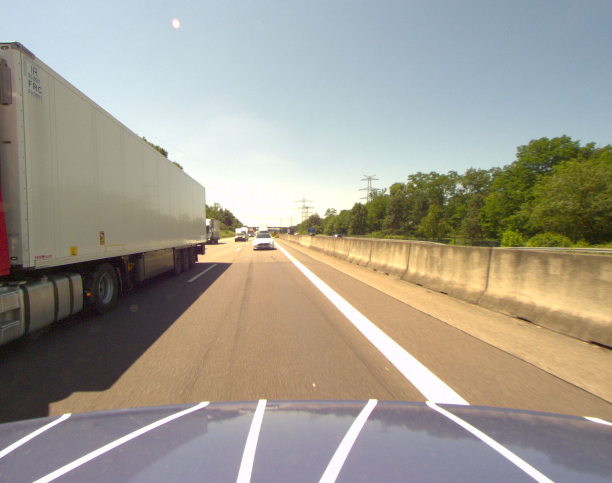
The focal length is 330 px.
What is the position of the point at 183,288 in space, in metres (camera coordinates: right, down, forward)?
(-3.74, 1.43, 9.39)

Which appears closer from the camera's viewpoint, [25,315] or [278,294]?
[25,315]

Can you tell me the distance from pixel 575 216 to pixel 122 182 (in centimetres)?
5972

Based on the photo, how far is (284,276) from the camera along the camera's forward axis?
1193 centimetres

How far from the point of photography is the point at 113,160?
245 inches

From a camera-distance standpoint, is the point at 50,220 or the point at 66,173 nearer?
the point at 50,220

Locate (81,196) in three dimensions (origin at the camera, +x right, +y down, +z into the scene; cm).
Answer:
(-384, -76, 503)

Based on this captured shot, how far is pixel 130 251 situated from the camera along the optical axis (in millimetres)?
7025

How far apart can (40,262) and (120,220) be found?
2.64 meters

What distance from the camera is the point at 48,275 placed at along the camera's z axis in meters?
4.17

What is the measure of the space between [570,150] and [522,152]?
1000 centimetres

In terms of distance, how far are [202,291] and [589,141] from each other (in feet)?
311

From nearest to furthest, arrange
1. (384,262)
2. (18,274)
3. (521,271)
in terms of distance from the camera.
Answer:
(18,274)
(521,271)
(384,262)

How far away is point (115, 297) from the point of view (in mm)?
6379

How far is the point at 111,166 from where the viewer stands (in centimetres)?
614

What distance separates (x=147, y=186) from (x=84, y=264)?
3656 millimetres

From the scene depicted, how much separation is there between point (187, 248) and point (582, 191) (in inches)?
2240

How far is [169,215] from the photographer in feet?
33.1

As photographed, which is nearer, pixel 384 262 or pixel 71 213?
pixel 71 213

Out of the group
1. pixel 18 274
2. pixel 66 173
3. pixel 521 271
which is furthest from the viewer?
pixel 521 271

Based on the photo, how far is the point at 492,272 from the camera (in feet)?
22.5

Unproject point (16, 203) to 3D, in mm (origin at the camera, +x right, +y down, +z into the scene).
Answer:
(-3824, -497, 3788)

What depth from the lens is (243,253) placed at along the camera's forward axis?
965 inches
